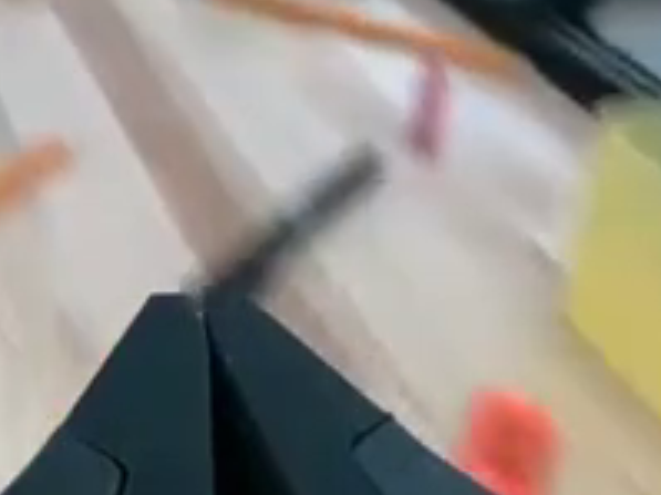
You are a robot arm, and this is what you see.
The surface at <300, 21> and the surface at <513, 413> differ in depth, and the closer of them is the surface at <513, 413>.
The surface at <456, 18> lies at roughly 23.6 in from the camera.
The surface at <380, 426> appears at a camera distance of 3.1 in.
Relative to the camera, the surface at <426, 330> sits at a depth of 14.2 in.
